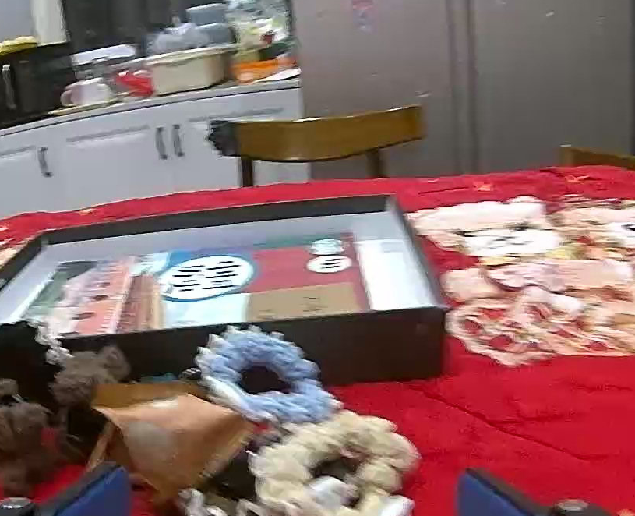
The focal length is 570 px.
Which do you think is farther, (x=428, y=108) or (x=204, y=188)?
(x=204, y=188)

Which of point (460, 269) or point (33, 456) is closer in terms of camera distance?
point (33, 456)

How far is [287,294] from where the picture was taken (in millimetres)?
407

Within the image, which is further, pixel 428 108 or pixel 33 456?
pixel 428 108

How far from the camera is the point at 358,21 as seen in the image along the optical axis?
4.608 feet

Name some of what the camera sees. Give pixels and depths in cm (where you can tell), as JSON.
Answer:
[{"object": "black scrunchie", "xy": [19, 355], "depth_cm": 27.7}, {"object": "blue scrunchie", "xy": [260, 382]}, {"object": "cream scrunchie", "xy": [334, 475], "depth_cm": 22.8}, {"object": "brown fuzzy scrunchie", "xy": [22, 431], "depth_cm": 23.7}, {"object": "tan paper bag", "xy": [178, 436], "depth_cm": 20.9}, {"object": "shallow black box", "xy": [178, 363], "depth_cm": 29.9}]

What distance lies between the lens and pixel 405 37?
1415mm

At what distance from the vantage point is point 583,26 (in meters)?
1.36

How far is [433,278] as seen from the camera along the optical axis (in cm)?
33.2

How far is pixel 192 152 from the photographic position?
6.270 feet

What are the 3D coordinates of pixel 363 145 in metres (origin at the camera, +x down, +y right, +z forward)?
(-0.239, 0.097, 1.212)

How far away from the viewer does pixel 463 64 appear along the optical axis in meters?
1.43

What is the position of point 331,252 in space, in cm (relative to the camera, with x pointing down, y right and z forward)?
(-0.5, 1.1, 46.7)

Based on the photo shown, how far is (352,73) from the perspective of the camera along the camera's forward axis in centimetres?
145.9

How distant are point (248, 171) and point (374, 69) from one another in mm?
445

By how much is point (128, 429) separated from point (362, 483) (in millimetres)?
96

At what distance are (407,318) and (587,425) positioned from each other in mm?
107

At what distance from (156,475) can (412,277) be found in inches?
8.89
